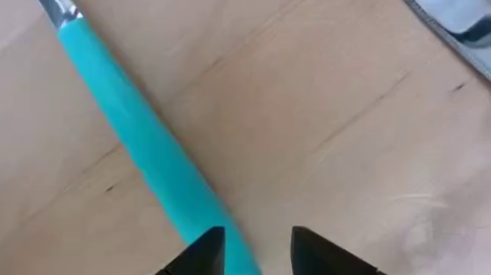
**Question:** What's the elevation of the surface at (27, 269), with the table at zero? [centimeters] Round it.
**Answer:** about 0 cm

